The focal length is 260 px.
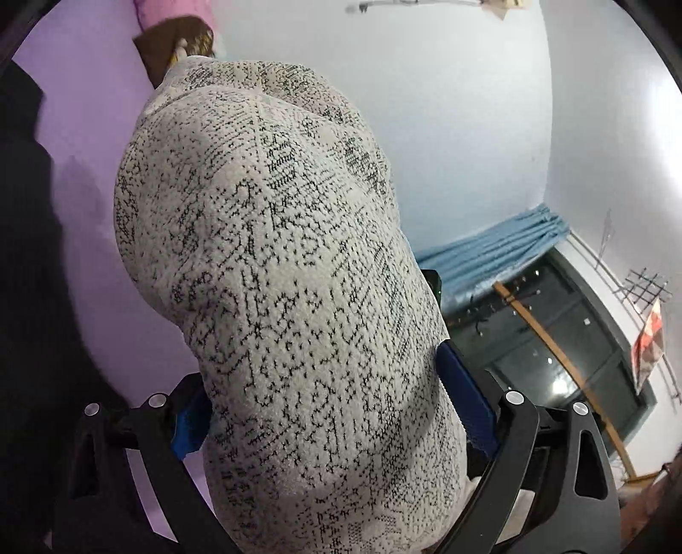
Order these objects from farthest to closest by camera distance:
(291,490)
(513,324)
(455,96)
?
1. (513,324)
2. (455,96)
3. (291,490)

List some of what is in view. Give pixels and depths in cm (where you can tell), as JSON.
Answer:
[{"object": "blue curtain", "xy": [491, 252], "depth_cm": 166.9}, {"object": "purple bed sheet", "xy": [84, 127]}]

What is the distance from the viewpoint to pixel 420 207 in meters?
1.663

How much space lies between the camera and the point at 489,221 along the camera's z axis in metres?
1.914

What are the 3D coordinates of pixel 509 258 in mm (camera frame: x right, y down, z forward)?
(1260, -147, 1635)

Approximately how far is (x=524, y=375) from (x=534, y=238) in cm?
106.9

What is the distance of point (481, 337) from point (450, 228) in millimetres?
829

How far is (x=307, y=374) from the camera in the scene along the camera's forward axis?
73 millimetres

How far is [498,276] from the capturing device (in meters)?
1.604

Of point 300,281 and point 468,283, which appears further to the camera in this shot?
point 468,283

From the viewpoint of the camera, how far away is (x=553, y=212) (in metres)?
1.746

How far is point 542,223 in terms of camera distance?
5.629ft

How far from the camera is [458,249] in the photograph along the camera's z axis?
1787 mm

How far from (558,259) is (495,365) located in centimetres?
123.3

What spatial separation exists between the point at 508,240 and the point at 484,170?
1.832ft

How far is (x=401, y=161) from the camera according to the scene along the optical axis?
56.38 inches

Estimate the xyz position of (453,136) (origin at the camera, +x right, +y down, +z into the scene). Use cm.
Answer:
(74.2, -90.3, 138.4)

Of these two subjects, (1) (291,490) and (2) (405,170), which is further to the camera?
(2) (405,170)
